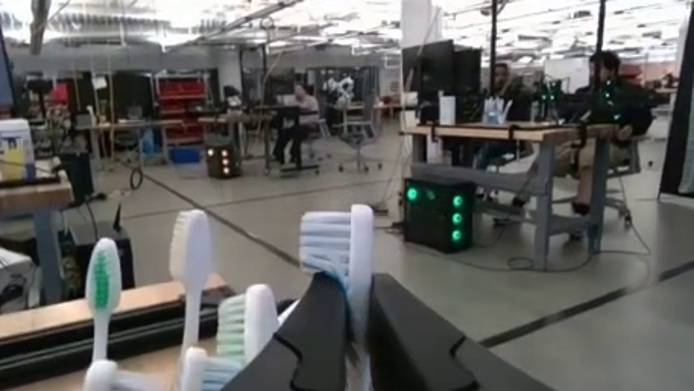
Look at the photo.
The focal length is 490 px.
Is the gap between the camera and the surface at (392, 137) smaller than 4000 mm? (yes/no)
no
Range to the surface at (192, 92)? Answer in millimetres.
~5948 mm
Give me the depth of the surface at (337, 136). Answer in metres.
~6.182 m
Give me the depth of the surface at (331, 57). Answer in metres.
~6.048 m
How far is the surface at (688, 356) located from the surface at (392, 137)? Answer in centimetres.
~463.0 cm
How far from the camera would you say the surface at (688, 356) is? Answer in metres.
~2.041 m
